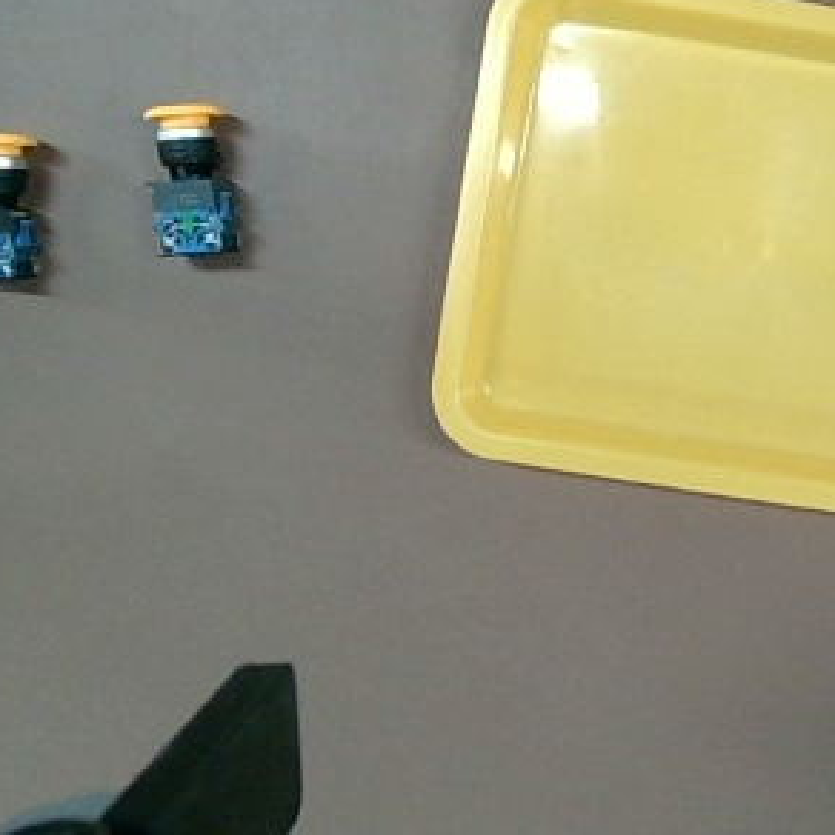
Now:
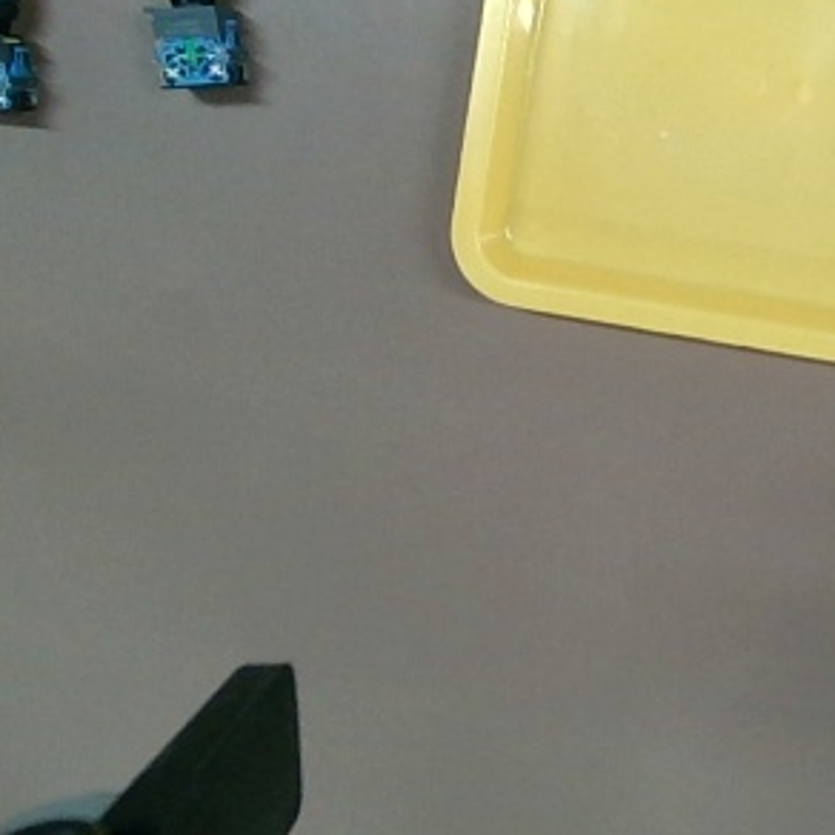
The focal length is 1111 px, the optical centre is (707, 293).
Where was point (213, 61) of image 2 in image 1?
[208, 230]
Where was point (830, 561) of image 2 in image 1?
[807, 707]
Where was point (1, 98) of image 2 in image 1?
[6, 268]
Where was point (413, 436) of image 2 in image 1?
[393, 588]
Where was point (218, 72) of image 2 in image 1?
[213, 241]
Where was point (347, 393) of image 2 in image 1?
[330, 547]
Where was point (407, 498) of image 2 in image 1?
[387, 652]
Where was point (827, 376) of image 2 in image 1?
[798, 521]
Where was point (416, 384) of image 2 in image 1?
[397, 537]
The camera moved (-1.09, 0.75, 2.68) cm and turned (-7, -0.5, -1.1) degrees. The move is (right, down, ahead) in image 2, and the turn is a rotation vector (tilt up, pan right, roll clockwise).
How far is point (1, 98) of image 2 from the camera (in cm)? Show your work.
In image 1: (6, 268)
Lens distortion: too large to triangulate
Depth by eye: about 54.6 cm
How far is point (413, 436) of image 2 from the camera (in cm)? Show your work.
In image 1: (393, 588)
Lens distortion: small
Without the rotation = (393, 588) rotated by (7, 0.5, 1.1) degrees = (407, 440)
Disparity in x = 407 - 413 = -6 px, too small to triangulate
Depth by eye: about 59.9 cm
